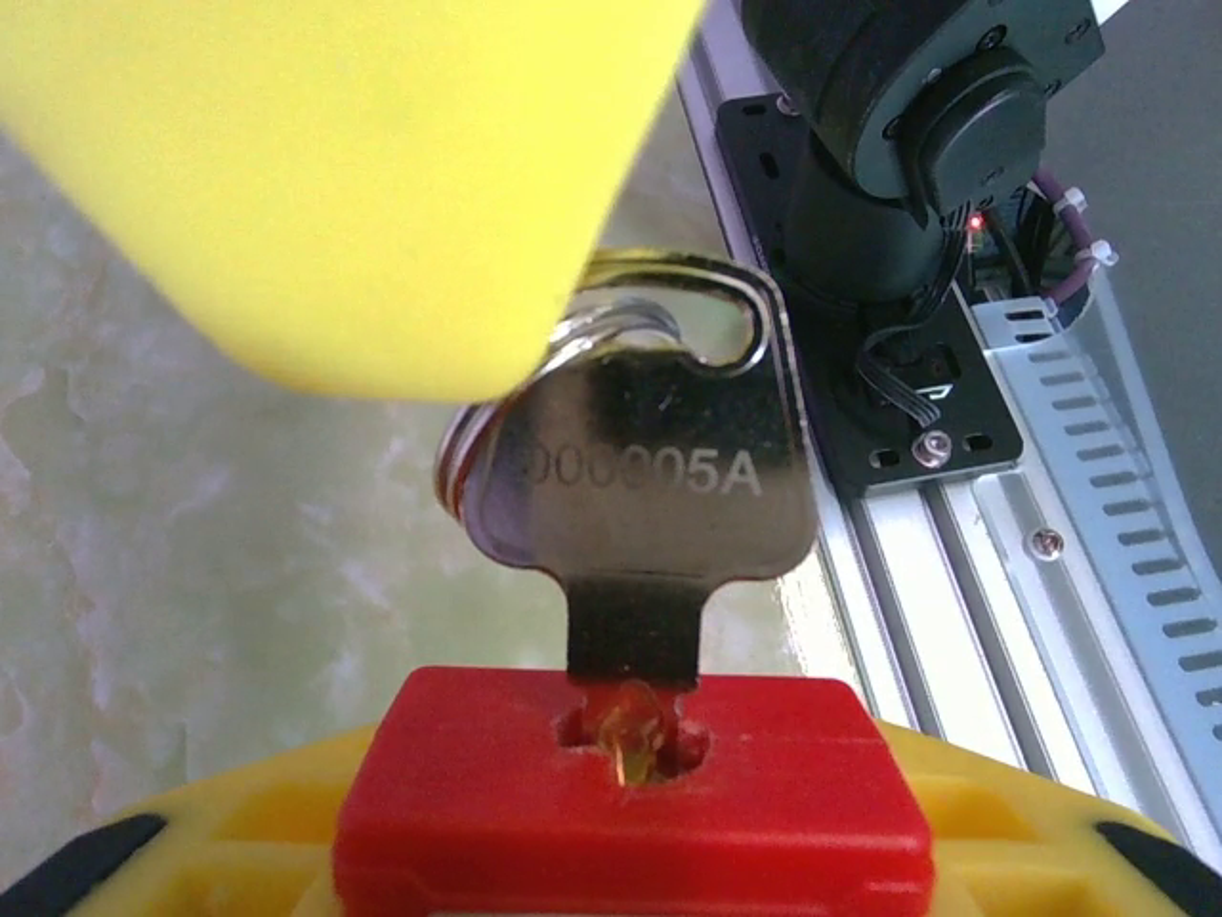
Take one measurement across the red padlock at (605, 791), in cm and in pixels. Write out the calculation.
Physical span: about 4.0 cm
Endpoints: (350, 791), (911, 791)
Span in pixels = 911 - 350 = 561 px
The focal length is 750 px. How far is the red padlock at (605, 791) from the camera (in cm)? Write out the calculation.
Depth = focal length * physical span / span in pixels = 750 * 4.0 / 561 = 5.3 cm
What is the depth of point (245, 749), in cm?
23.5
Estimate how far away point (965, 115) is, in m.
0.186
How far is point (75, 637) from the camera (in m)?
0.251
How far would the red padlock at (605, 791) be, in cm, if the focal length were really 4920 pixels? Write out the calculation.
Depth = focal length * physical span / span in pixels = 4920 * 4.0 / 561 = 35.1 cm
